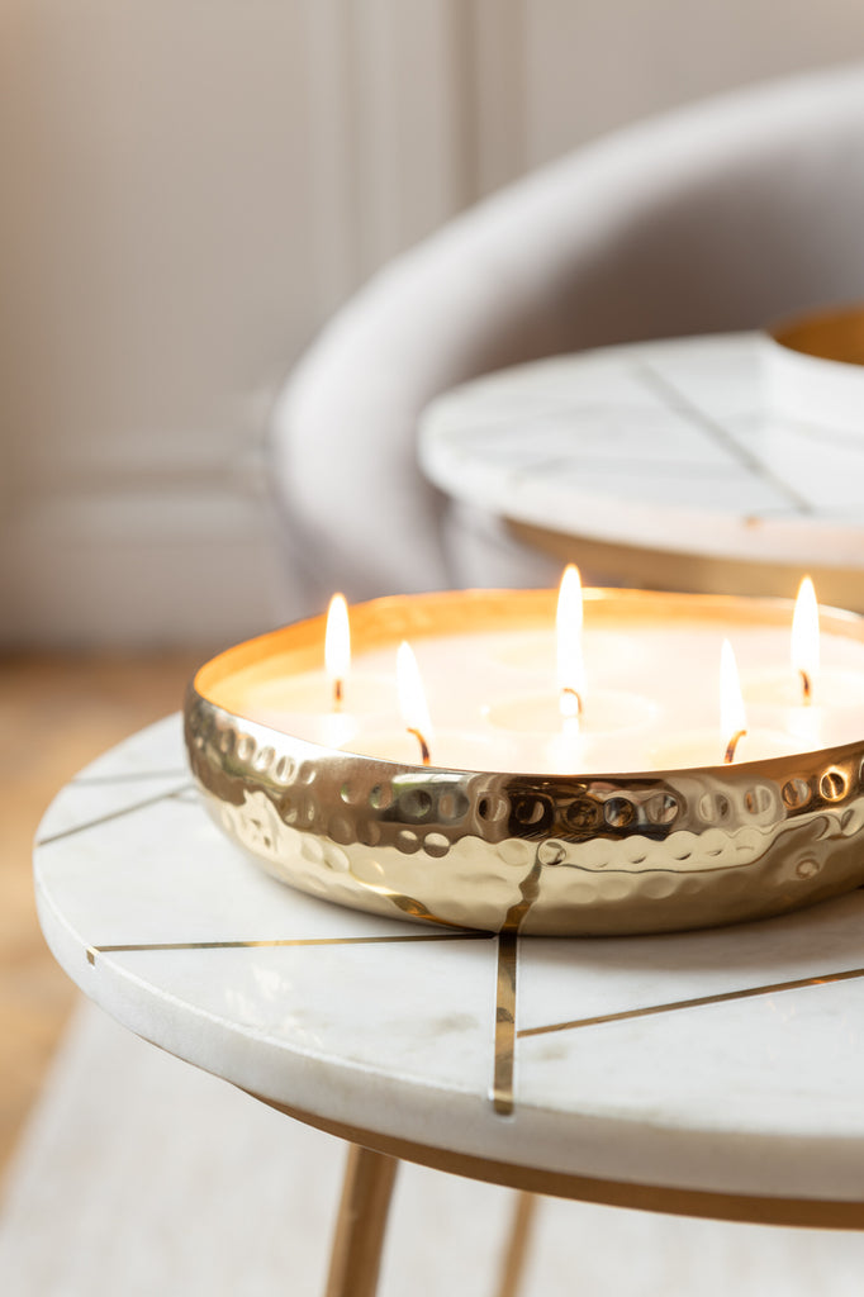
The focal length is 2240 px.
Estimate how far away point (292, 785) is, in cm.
68.3
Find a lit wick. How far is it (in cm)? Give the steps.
Pixel: (570, 646)
Opposite edges: (570, 563), (570, 722)
Span in pixels = 722 - 563 = 159 px
Physical span ≈ 5.3 cm
Depth = focal length × physical span / span in pixels = 2240 × 5.3 / 159 = 74.7 cm
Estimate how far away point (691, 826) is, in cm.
65.5
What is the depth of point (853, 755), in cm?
67.4
